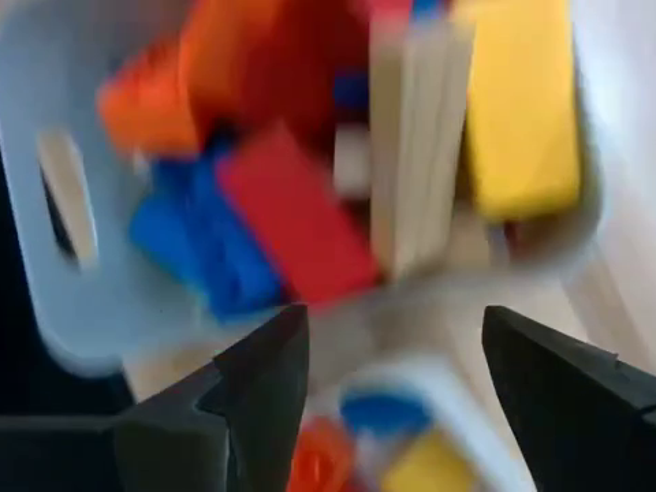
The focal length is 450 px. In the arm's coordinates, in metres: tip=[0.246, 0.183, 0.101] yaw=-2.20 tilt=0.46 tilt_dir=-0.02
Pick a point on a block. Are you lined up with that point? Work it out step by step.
Block: pixel (276, 182)
Where the gripper would land: (448, 289)
Gap right in the picture ≈ -0.047 m
Gap up in the picture ≈ 0.039 m
Picture right, in the arm's axes = (cos(yaw), sin(yaw)) = (cos(-2.20), sin(-2.20)) = (-0.589, -0.808)
Picture up, in the arm's axes = (-sin(yaw), cos(yaw)) = (0.808, -0.589)
Move = gap right * picture right + gap up * picture up = -0.047 * (-0.589, -0.808) + 0.039 * (0.808, -0.589) = (0.059, 0.015) m
Target = tip + move = (0.246, 0.183) + (0.059, 0.015) = (0.305, 0.198) m
Length of the move = sqrt(0.059^2 + 0.015^2) = 0.061 m
Lined up (within 0.02 m)? 0.061 >= 0.02, so no
